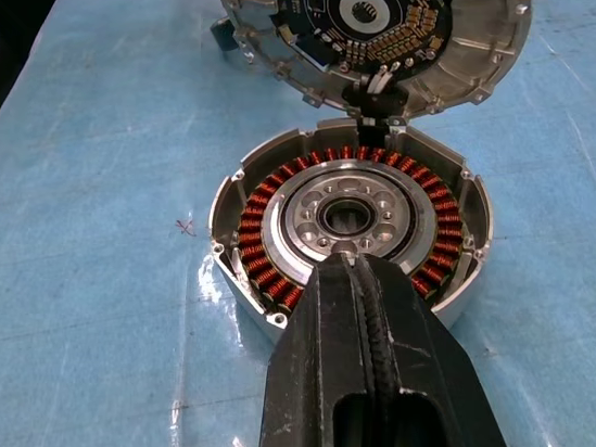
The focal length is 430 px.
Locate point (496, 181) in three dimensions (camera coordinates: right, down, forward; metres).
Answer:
(0.089, -0.019, 0.190)

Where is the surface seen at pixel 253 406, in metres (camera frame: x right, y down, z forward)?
(-0.015, 0.063, 0.146)

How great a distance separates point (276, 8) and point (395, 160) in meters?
0.067

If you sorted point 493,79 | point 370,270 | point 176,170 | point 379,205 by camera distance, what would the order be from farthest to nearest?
point 176,170 → point 379,205 → point 493,79 → point 370,270

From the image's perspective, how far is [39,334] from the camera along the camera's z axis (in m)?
0.173

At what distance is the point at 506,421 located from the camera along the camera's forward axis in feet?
0.433

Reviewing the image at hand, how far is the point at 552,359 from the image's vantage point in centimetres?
14.2

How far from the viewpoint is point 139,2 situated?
34.9 cm

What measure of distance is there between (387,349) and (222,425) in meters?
0.101

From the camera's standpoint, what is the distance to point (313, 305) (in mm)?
75

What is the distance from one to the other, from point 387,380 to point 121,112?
24.9 cm

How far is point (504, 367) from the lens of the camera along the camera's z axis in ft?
0.466

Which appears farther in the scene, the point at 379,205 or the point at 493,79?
the point at 379,205

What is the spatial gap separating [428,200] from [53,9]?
0.371m

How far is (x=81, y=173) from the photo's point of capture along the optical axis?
0.230 meters

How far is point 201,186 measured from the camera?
212mm

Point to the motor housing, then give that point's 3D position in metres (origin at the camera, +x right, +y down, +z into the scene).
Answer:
(350,220), at (0.018, -0.001, 0.150)

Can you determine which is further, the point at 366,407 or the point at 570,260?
the point at 570,260
